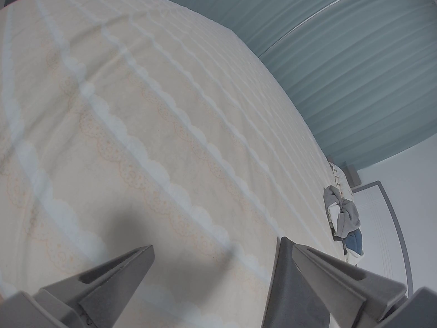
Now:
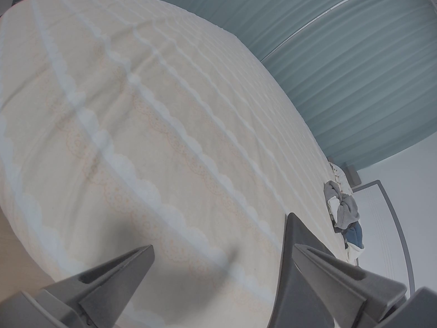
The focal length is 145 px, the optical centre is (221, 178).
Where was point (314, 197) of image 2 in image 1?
[313, 208]
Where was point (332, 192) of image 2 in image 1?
[333, 198]
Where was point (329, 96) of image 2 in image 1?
[329, 94]
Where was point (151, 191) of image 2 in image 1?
[97, 245]
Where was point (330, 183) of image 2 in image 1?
[331, 188]
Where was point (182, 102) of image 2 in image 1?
[148, 112]
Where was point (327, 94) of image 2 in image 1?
[327, 92]
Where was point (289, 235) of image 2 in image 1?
[282, 267]
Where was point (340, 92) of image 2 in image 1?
[341, 90]
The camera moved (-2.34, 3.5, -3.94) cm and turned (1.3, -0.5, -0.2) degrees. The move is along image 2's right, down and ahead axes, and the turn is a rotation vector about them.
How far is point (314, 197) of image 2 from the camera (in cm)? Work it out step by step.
Same point in image 1: (313, 208)
Lens distortion: too large to triangulate
Estimated depth ≈ 41.2 cm
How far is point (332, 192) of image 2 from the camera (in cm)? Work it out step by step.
Same point in image 1: (333, 198)
Lens distortion: too large to triangulate
Estimated depth ≈ 54.7 cm
